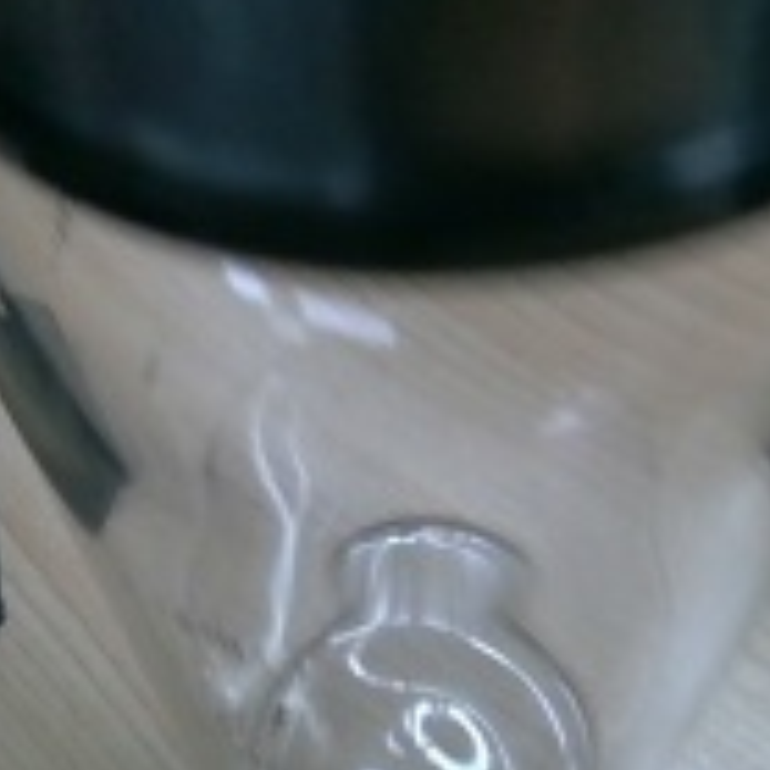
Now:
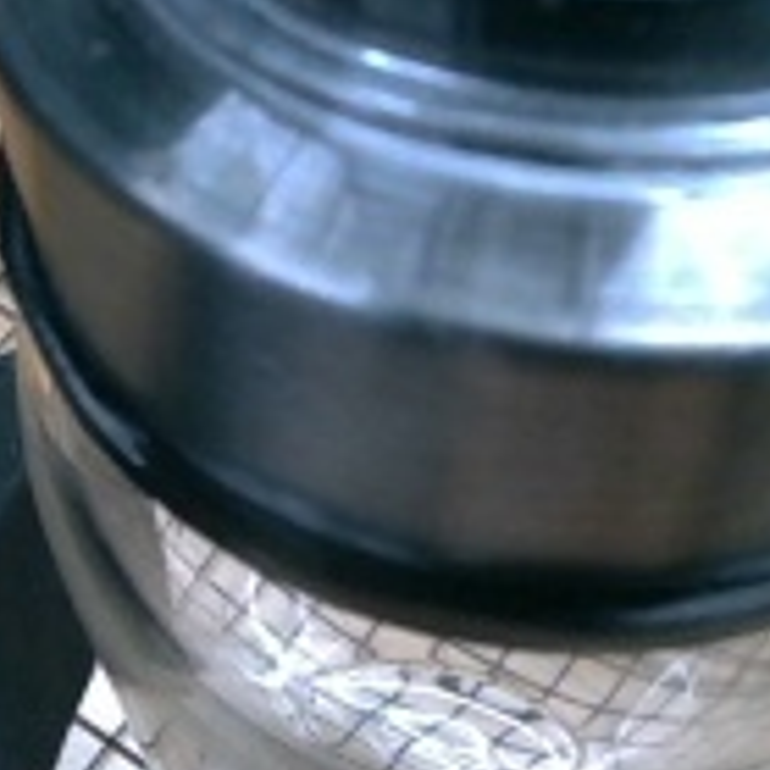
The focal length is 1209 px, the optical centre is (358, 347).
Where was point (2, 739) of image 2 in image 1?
on the gripper
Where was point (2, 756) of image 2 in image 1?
on the gripper
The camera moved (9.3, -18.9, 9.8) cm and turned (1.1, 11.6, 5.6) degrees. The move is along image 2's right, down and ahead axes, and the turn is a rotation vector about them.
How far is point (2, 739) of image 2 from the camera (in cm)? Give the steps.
Same point in image 1: it moves with the camera, so can't triangulate
Depth by eye ~ 7.3 cm
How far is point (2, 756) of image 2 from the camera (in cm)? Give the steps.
Same point in image 1: it moves with the camera, so can't triangulate
Depth by eye ~ 7.3 cm
